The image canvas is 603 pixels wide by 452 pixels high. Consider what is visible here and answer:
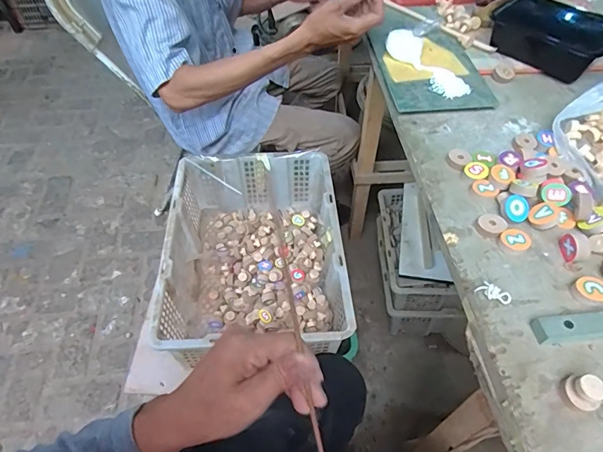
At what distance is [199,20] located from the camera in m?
0.864

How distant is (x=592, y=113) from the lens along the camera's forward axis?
1.719 feet

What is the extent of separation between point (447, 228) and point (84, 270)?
51.07 inches

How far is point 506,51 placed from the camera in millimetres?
673

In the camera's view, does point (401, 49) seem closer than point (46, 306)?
Yes

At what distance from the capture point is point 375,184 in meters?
1.182

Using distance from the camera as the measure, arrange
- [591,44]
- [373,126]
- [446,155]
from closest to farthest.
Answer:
[446,155] < [591,44] < [373,126]

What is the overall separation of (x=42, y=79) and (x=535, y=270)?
9.286 feet

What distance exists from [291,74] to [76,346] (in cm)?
104.9

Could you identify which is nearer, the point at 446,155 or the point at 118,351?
the point at 446,155

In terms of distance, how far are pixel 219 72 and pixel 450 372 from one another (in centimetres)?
97.6

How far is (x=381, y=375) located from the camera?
1143 mm

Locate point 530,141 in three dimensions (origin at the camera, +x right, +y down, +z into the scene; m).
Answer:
(0.299, -0.110, 0.533)

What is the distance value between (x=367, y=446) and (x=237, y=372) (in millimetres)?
866

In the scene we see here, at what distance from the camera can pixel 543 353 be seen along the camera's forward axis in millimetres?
369

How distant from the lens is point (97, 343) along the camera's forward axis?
1.219 m

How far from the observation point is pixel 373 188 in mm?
1193

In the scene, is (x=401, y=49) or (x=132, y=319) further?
(x=132, y=319)

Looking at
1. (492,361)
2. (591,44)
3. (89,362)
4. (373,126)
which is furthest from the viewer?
(89,362)

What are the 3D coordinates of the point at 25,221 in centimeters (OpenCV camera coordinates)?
(-105.9, -1.8, 156.1)

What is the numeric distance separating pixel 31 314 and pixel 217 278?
0.767m

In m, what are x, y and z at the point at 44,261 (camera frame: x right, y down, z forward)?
(-0.897, 0.124, 1.423)

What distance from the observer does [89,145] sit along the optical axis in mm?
1861
